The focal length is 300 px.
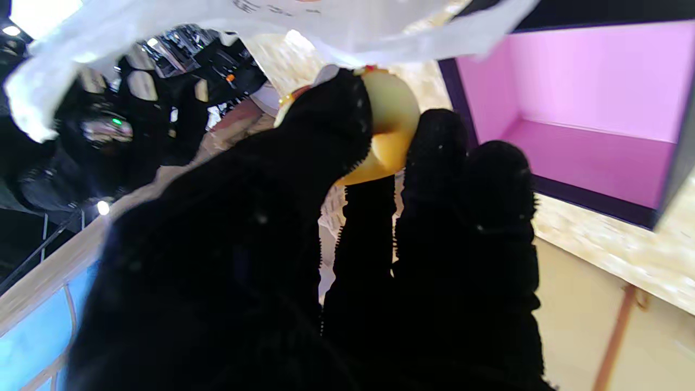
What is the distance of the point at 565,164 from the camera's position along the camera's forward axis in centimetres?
22.7

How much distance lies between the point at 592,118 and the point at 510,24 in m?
0.166

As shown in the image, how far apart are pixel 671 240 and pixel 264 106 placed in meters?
1.001

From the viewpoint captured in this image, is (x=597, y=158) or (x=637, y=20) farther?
(x=597, y=158)

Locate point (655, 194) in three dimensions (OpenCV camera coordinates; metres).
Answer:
(0.190, -0.003, 0.178)

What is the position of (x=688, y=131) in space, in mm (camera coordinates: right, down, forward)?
(152, -31, 128)

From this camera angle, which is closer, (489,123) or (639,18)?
(639,18)

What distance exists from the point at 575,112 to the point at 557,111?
0.044 ft

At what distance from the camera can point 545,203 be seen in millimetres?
347

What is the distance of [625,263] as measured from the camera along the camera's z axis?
1.046ft

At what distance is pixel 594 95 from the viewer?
216mm

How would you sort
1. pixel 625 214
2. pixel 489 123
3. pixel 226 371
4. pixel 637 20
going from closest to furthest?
pixel 226 371, pixel 637 20, pixel 625 214, pixel 489 123

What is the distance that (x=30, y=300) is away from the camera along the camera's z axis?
79.8cm

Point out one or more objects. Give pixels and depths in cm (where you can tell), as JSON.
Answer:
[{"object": "box", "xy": [586, 114], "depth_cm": 23.1}, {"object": "donut", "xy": [389, 136]}]

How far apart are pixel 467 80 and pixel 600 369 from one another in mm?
367

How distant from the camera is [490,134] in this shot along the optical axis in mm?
263

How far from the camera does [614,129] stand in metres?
0.221

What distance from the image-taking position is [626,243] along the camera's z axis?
0.298 meters
